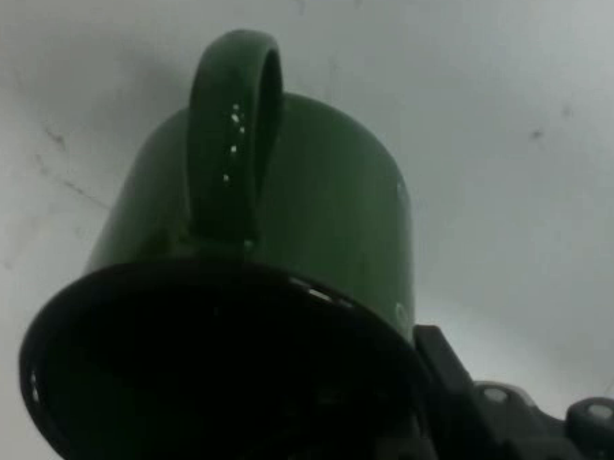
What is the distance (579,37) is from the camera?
255 mm

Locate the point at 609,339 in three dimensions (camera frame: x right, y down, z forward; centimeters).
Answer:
(10.7, 3.9, 30.3)

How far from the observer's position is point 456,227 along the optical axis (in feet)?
0.943

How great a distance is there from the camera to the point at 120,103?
0.276m

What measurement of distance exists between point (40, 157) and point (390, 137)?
0.122 m

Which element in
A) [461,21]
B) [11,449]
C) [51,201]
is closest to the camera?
[461,21]

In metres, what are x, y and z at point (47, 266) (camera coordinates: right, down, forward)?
(-0.098, 0.014, 0.307)

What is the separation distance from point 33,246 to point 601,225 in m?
0.201

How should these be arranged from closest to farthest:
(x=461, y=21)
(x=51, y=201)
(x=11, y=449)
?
(x=461, y=21) < (x=51, y=201) < (x=11, y=449)

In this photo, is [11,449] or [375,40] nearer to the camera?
[375,40]

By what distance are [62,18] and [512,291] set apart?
0.589ft

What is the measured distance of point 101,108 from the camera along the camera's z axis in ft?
0.910

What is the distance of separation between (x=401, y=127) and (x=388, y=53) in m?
0.025

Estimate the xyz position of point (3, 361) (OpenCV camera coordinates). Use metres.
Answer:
(-0.122, 0.053, 0.330)

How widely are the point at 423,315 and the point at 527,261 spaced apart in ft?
0.137

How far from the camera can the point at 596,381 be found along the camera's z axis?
1.023ft

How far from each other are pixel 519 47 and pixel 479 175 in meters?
0.044

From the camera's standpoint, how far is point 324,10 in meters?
0.257

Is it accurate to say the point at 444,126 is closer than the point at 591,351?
Yes

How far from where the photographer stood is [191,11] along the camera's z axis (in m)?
0.261

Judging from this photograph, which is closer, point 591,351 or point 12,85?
point 12,85

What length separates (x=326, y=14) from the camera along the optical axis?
0.846ft

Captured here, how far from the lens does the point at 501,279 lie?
0.969 ft
